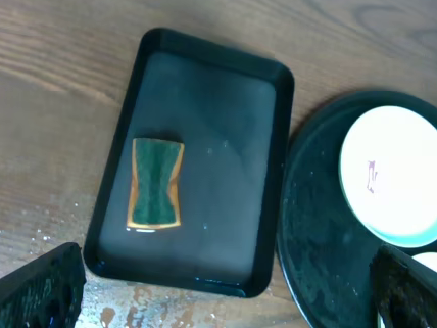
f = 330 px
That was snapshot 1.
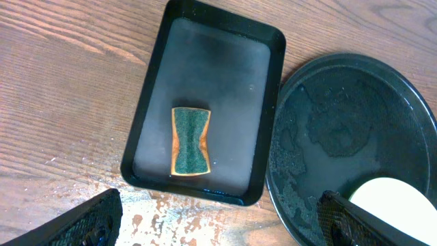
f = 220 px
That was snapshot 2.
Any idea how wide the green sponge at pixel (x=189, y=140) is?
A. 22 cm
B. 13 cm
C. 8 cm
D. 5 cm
D. 5 cm
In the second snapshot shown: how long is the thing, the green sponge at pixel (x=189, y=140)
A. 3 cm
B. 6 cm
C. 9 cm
C. 9 cm
